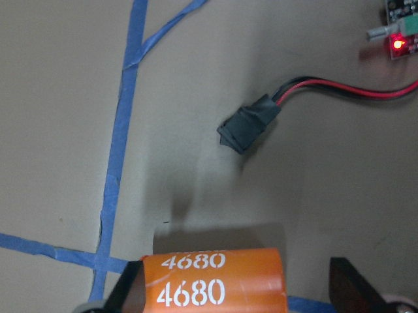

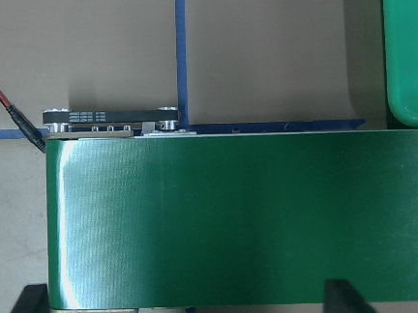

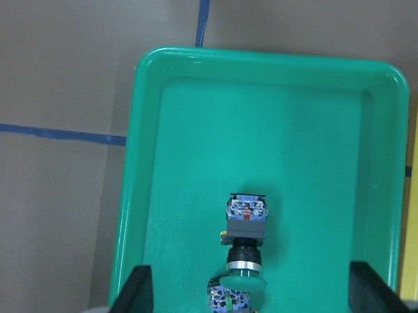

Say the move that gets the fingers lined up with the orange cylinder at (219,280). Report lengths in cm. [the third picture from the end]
Left 0.8 centimeters / down 0.5 centimeters
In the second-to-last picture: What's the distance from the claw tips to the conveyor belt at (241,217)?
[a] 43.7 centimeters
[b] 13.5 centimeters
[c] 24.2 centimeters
c
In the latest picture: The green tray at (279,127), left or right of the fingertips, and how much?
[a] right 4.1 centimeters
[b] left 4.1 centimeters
a
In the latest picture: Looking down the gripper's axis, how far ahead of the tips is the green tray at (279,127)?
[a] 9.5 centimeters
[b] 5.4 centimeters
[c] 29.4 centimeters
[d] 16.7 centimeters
d
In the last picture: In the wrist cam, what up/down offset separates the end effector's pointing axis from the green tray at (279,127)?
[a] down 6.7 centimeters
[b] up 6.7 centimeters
b
